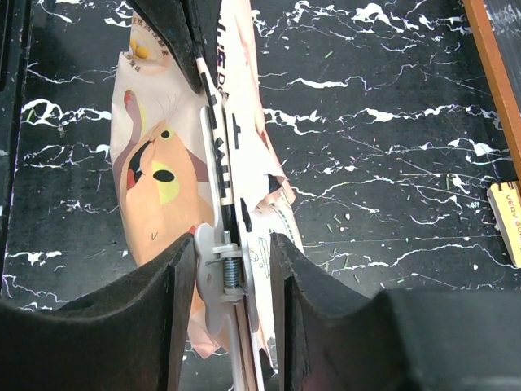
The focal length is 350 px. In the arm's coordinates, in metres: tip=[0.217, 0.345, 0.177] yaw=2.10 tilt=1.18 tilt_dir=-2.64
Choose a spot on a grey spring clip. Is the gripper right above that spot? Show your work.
Grey spring clip: at (218, 261)
Where the gripper would land: (231, 242)
Gap right in the image ≈ -0.005 m
Gap up in the image ≈ -0.008 m
Image right, in the arm's axes = (cos(yaw), sin(yaw)) = (cos(2.10), sin(2.10)) = (-0.505, 0.863)
Image up, in the arm's axes = (-sin(yaw), cos(yaw)) = (-0.863, -0.505)
Move = gap right · image right + gap up · image up = -0.005 · (-0.505, 0.863) + (-0.008) · (-0.863, -0.505) = (0.009, 0.000) m
New position = tip + move = (0.217, 0.345) + (0.009, 0.000) = (0.226, 0.345) m
Length of the move = √(0.009² + 0.000²) = 0.009 m
Lined up (within 0.02 m)? 0.009 < 0.02, so yes
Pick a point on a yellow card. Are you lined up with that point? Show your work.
Yellow card: at (518, 224)
Where the gripper would land: (231, 242)
Gap right in the image ≈ 0.274 m
Gap up in the image ≈ 0.046 m
Image right, in the arm's axes = (cos(yaw), sin(yaw)) = (cos(2.10), sin(2.10)) = (-0.505, 0.863)
Image up, in the arm's axes = (-sin(yaw), cos(yaw)) = (-0.863, -0.505)
Move = gap right · image right + gap up · image up = 0.274 · (-0.505, 0.863) + 0.046 · (-0.863, -0.505) = (-0.178, 0.213) m
New position = tip + move = (0.217, 0.345) + (-0.178, 0.213) = (0.039, 0.558) m
Length of the move = √((-0.178)² + 0.213²) = 0.278 m
Lined up (within 0.02 m)? 0.278 ≥ 0.02, so no
